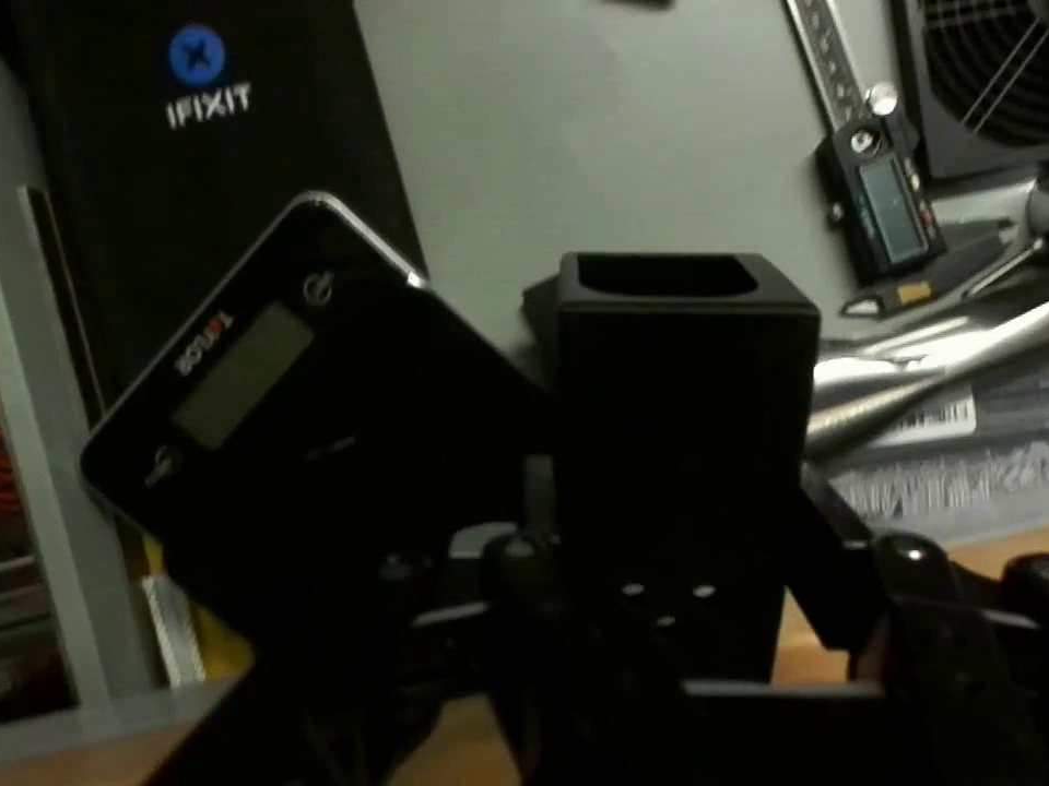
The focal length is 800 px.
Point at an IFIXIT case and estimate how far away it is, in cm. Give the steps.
Pixel: (234, 164)
Opposite edges: (53, 202), (382, 113)
Apparent size = √((382 - 53)² + (202 - 113)²) = 341 px
Real size ≈ 13.5 cm
Depth = focal length · real size / apparent size = 800 · 13.5 / 341 = 31.7 cm
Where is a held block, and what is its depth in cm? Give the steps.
Pixel: (683, 436)
Opposite edges: (557, 445), (799, 473)
Apparent size = √((799 - 557)² + (473 - 445)²) = 244 px
Real size ≈ 4.4 cm
Depth = focal length · real size / apparent size = 800 · 4.4 / 244 = 14.4 cm
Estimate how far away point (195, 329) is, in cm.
30.7
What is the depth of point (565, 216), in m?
0.336
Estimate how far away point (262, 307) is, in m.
0.307
